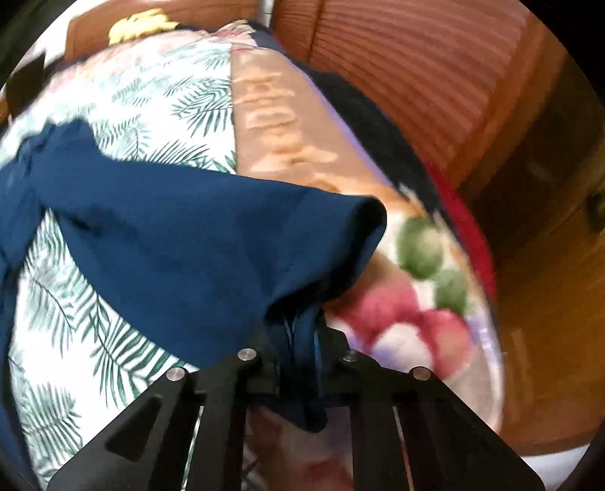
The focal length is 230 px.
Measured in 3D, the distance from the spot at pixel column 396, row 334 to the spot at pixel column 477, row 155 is 252 mm.
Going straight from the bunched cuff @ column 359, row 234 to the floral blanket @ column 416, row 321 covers 71 mm.
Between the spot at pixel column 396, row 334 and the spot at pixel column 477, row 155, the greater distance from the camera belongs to the spot at pixel column 477, row 155.
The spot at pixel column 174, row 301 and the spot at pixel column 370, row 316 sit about 123 mm from each other.
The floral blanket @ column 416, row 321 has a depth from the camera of 133 mm.
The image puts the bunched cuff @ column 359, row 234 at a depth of 125 mm.
